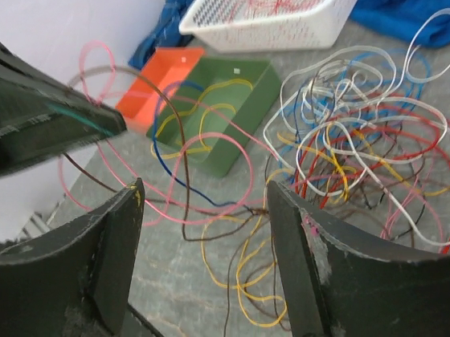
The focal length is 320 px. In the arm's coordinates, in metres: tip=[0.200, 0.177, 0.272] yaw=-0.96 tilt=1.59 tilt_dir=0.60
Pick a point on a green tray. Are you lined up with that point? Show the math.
Green tray: at (251, 104)
Going straight down, the gripper lands at: (349, 308)
Error right in the picture ~ -0.051 m
Error up in the picture ~ 0.291 m
Picture right, in the arm's axes = (cos(yaw), sin(yaw)) = (cos(-0.96), sin(-0.96)) = (0.574, -0.819)
Picture up, in the arm's axes = (-sin(yaw), cos(yaw)) = (0.819, 0.574)
Move = error right * picture right + error up * picture up = -0.051 * (0.574, -0.819) + 0.291 * (0.819, 0.574) = (0.209, 0.209) m
Target = tip + move = (0.200, 0.177) + (0.209, 0.209) = (0.409, 0.386) m
Distance to move = sqrt(0.209**2 + 0.209**2) = 0.296 m
Lined up (within 0.02 m)? 0.296 >= 0.02, so no
